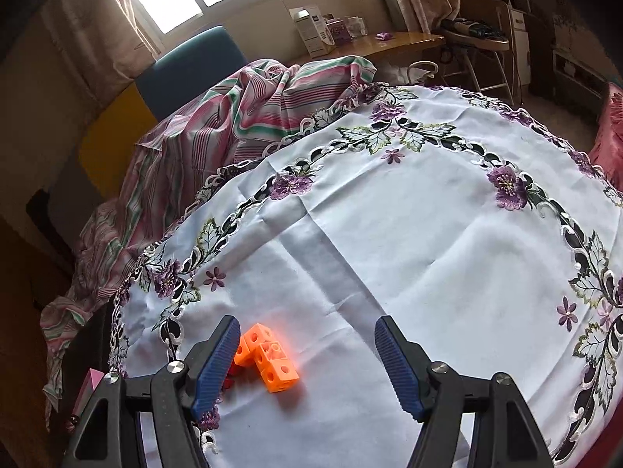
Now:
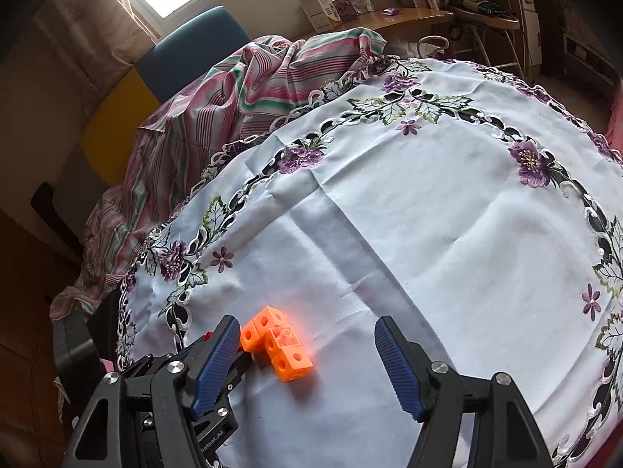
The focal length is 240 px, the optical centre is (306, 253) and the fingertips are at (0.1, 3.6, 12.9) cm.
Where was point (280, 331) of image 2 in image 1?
[269, 346]
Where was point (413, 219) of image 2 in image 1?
[393, 243]
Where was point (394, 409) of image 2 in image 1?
[375, 416]
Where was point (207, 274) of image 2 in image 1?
[200, 292]
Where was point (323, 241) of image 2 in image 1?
[309, 264]
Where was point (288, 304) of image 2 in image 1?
[276, 322]
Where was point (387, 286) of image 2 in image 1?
[368, 305]
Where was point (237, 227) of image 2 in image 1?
[229, 249]
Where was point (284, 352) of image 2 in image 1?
[273, 365]
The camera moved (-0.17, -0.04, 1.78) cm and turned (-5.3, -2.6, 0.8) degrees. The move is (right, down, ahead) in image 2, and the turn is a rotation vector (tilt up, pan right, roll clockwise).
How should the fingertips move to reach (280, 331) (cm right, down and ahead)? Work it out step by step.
Match in image 1: (269, 346)
Lens distortion: too large to triangulate
Depth: about 17.9 cm
Right of the camera: about -2.0 cm
Down from the camera: about 6.1 cm
From the fingertips = (right, down, depth) - fingertips = (-2.0, 6.1, 17.9) - (0.1, 3.6, 12.9) = (-2.1, 2.5, 5.0) cm
Between the fingers? no
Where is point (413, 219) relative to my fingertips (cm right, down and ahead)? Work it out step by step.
Match in image 1: (393, 243)
Lens distortion: small
With the camera's turn undone = (393, 243) rotated by (5.3, 2.6, -0.8) degrees = (406, 219)
Shift in x = 406 - 413 = -7 px, too small to triangulate
Depth: about 18.9 cm
Right of the camera: about 9.1 cm
Down from the camera: about -2.9 cm
From the fingertips = (right, down, depth) - fingertips = (9.1, -2.9, 18.9) - (0.1, 3.6, 12.9) = (9.0, -6.5, 6.0) cm
Between the fingers? no
